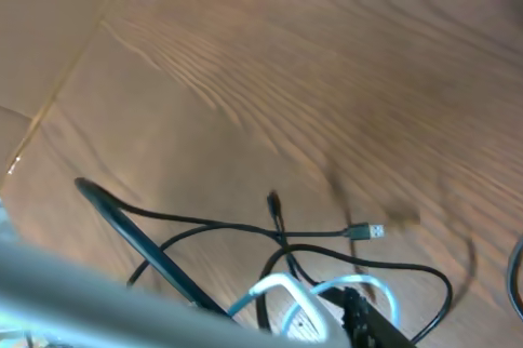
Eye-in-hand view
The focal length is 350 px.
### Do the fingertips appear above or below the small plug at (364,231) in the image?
Below.

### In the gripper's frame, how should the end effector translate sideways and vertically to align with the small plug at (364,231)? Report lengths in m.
Right 0.102 m, then down 0.111 m.

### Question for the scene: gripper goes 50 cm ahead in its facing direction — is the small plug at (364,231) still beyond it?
No.

